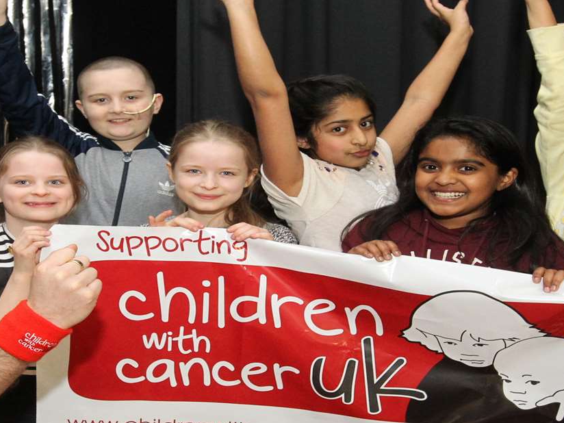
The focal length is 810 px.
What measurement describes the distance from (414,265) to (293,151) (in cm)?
51

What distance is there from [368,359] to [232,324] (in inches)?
12.2

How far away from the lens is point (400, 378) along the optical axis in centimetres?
179

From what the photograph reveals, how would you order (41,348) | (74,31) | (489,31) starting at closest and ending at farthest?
1. (41,348)
2. (489,31)
3. (74,31)

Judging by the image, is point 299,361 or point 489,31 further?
point 489,31

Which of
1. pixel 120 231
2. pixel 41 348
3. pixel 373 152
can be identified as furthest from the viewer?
pixel 373 152

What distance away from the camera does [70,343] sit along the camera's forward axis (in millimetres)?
1744

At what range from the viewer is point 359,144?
7.30ft

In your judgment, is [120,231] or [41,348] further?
[120,231]

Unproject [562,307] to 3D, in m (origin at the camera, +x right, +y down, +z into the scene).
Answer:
(0.58, 0.20, 1.74)

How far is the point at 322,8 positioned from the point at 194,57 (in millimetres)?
536

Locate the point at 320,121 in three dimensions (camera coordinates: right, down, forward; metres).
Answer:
(0.10, -0.24, 2.26)

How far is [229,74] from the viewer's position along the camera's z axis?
2889 mm

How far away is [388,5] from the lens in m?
3.17

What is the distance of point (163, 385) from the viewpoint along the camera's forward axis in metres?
1.78

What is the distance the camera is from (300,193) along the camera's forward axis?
7.04 feet

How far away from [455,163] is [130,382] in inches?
34.9

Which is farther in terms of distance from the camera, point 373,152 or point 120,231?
point 373,152

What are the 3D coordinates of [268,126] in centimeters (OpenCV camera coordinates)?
(-4, -22, 209)

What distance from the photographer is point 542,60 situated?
8.14 feet

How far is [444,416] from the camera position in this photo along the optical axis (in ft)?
5.89

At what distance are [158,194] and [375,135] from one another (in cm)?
63

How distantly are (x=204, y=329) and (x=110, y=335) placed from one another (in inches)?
8.3
